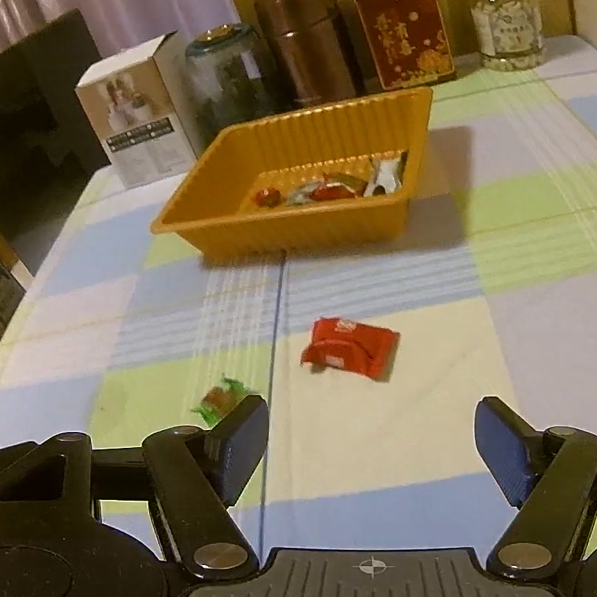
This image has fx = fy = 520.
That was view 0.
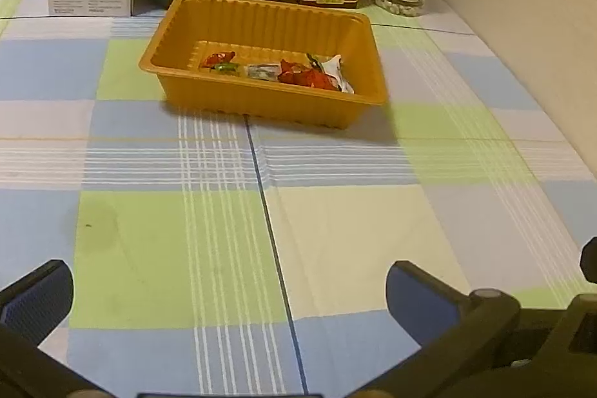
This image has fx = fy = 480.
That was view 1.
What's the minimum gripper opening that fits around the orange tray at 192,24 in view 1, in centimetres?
27.7
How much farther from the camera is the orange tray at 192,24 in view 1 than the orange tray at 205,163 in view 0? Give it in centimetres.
9.6
